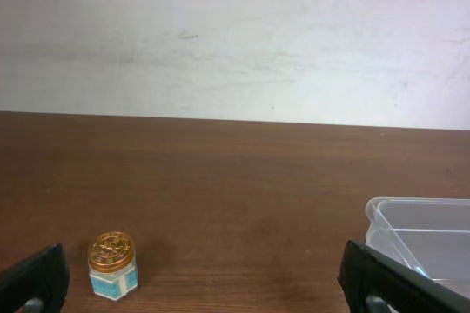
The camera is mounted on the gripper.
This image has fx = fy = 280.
Would cropping away the right half of this picture keep the part of the container at (x=426, y=231) in view?
=> No
On which side should I place a label so it sits over the jar, right or left?
=> Left
